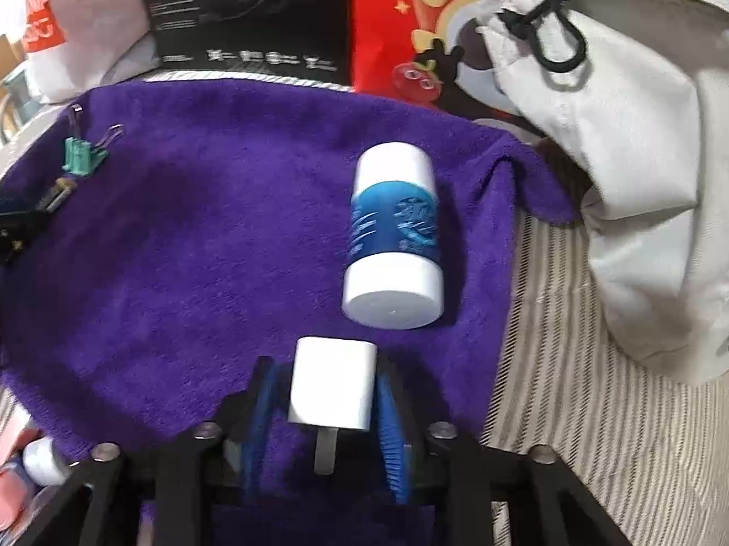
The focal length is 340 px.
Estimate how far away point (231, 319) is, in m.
0.14
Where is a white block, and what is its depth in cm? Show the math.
Pixel: (331, 387)
Edges: (292, 378), (373, 387)
Span in pixels = √((373 − 292)² + (387 − 378)²) = 81 px
Actual span ≈ 2.5 cm
Distance from the camera = focal length × actual span / span in pixels = 340 × 2.5 / 81 = 10.5 cm
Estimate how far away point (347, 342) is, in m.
0.11
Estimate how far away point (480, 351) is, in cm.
10.1
